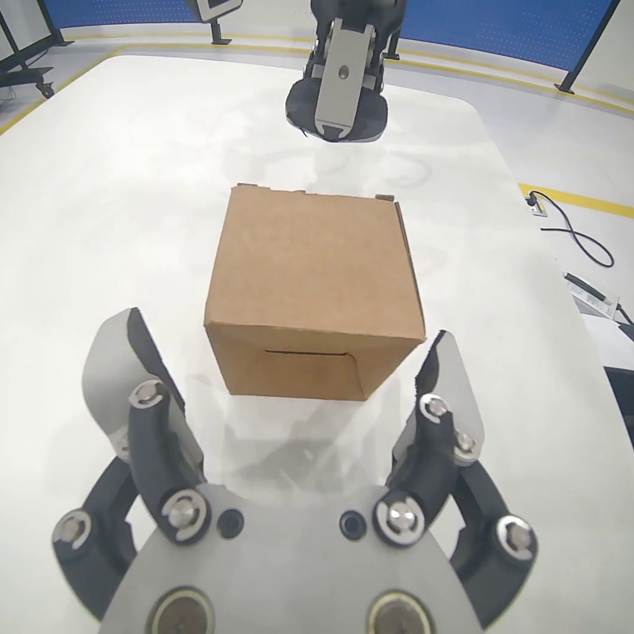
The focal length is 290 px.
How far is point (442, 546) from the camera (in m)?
0.133
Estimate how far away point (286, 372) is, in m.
0.132
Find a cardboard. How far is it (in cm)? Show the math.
Pixel: (314, 309)
Opposite edges: (210, 287), (419, 298)
Size in the image = √((419 - 210)² + (298 - 287)²) = 209 px
True size ≈ 7.9 cm
Depth = focal length · true size / size in the image = 290 · 7.9 / 209 = 11.0 cm
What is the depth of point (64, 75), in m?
1.934
